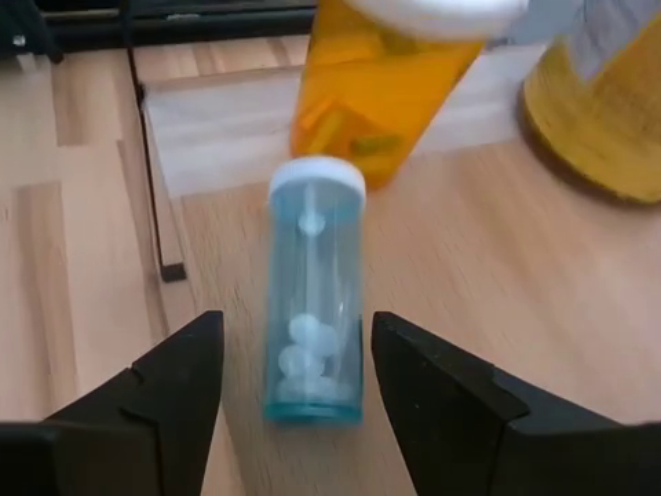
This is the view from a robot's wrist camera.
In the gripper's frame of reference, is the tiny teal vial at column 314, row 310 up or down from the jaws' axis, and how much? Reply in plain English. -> In tool coordinates, the vertical delta from the gripper's pointing axis to the tiny teal vial at column 314, row 310 is 0.6 cm up.
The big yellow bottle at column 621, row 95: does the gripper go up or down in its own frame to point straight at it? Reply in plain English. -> For pointing at the big yellow bottle at column 621, row 95, the required vertical shift in gripper coordinates is up.
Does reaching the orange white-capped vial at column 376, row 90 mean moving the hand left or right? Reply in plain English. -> To grasp the orange white-capped vial at column 376, row 90, the jaws have to slide right.
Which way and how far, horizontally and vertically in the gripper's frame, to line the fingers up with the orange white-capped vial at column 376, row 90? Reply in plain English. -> Aligning the claw with the orange white-capped vial at column 376, row 90 in the gripper's frame takes 1.6 cm right and 5.4 cm up.
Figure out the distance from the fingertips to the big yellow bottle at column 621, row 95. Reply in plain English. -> Measured at the fingertips, my distance to the big yellow bottle at column 621, row 95 is 11.2 cm.
